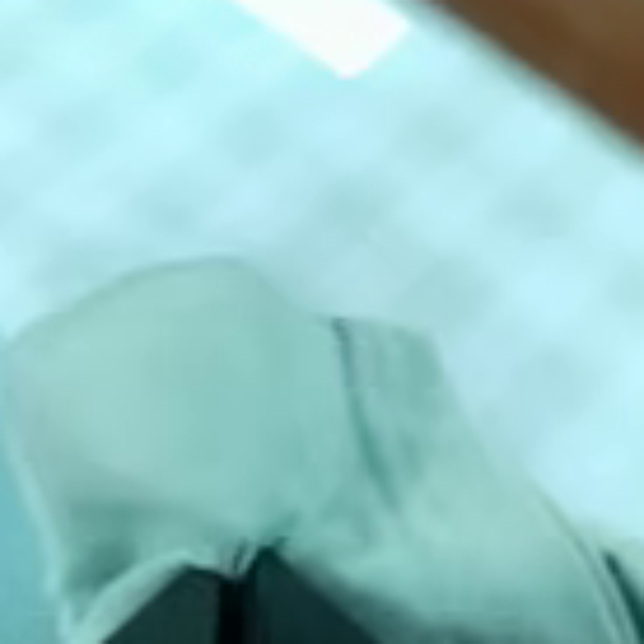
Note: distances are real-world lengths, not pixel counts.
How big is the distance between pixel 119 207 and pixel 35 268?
6.2 centimetres

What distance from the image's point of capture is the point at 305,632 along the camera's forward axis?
15.1 cm

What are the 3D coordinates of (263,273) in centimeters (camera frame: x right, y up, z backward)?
(-3.4, 2.8, -62.0)

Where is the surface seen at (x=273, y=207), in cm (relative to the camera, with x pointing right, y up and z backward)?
(-2.9, 6.8, -64.1)

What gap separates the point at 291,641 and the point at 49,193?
525mm

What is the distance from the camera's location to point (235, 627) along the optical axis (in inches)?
7.14

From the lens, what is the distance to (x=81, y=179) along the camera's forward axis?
63.9 cm

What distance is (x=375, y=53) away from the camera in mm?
686

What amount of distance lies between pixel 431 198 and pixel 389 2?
14.2cm

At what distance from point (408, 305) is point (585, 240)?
113 millimetres

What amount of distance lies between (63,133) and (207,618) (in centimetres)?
54.1

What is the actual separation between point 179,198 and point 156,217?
19mm

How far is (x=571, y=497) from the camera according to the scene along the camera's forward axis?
575 millimetres

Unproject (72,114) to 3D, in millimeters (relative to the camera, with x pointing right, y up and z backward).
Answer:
(-155, 129, -660)

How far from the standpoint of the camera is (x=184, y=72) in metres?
0.68

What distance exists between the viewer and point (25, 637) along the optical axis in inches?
20.57

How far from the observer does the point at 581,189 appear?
2.153 ft

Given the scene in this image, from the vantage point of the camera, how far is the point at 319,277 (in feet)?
2.04
